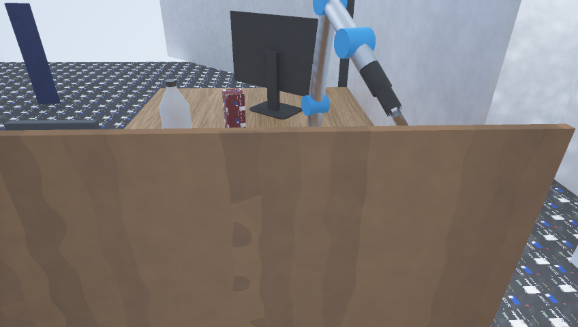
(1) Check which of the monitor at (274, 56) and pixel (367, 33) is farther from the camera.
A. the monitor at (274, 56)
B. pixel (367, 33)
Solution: A.
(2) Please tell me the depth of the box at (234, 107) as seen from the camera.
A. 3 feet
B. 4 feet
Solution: B.
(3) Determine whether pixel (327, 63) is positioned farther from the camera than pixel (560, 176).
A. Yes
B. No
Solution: B.
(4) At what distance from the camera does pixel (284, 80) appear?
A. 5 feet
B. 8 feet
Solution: A.
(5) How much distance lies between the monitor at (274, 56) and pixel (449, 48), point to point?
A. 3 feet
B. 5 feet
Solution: A.
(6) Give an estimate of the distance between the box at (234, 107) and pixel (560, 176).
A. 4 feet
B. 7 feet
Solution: B.
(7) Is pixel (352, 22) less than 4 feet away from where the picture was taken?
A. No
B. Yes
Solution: B.
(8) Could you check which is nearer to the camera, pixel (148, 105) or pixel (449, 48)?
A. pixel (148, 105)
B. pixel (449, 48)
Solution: B.
